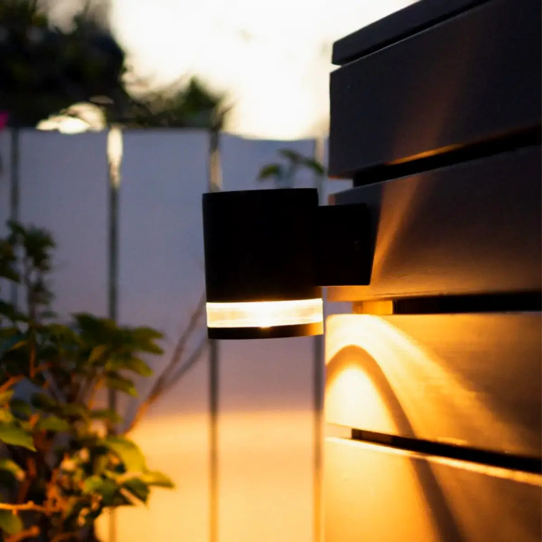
Is the glowing light strip at less than 300 centimetres from the camera? Yes or no? yes
Need depth of the black wall lamp from the camera. A rough figure will do. Spell it out. one hundred nine centimetres
Which is closer to where the photo was taken from, point <219, 332> or point <0, 183>? point <219, 332>
What depth does the camera see point <519, 341> at? A rough figure will do. Spell it out. ninety-seven centimetres
Checking: how far is point <501, 74> from my camera right now? A rough figure will do. Spell it out. ninety-eight centimetres
